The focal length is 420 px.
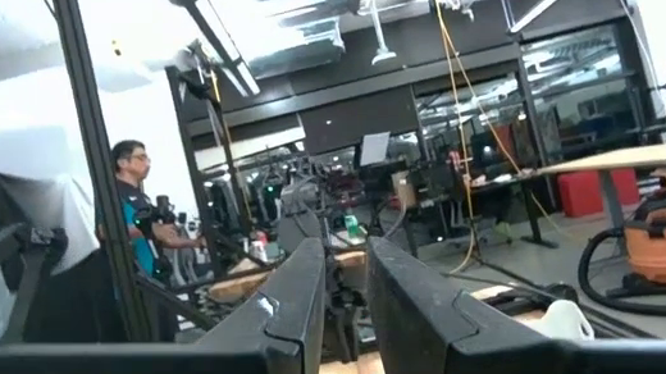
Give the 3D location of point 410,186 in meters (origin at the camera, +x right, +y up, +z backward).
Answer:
(0.764, 0.007, -4.217)

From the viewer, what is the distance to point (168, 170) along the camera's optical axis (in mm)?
2679

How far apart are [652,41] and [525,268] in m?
2.63

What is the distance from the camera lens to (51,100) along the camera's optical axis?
131.95 inches

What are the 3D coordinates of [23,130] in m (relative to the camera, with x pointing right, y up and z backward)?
(-2.540, 0.469, -3.289)

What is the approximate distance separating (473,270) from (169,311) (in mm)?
3422

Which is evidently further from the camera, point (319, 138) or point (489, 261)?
point (319, 138)

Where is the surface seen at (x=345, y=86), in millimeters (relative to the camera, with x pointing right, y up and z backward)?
(135, 1170, -4900)

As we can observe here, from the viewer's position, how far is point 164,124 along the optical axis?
269.7 cm

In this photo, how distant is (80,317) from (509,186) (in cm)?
404.6

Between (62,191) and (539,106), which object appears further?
(539,106)

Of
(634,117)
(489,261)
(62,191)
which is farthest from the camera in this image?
(634,117)

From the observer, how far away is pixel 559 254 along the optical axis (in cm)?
368.0

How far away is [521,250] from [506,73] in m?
2.07

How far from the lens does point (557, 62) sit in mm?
4798

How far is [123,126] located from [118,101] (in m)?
0.20

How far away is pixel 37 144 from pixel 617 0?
5.97 m

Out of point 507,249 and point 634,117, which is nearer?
point 507,249

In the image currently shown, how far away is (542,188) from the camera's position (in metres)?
4.49

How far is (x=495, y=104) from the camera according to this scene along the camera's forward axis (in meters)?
4.84

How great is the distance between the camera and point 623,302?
8.505 ft

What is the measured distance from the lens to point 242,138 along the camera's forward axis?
483.9 centimetres

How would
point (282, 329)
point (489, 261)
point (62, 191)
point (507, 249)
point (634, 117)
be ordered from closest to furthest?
point (282, 329) < point (62, 191) < point (489, 261) < point (507, 249) < point (634, 117)
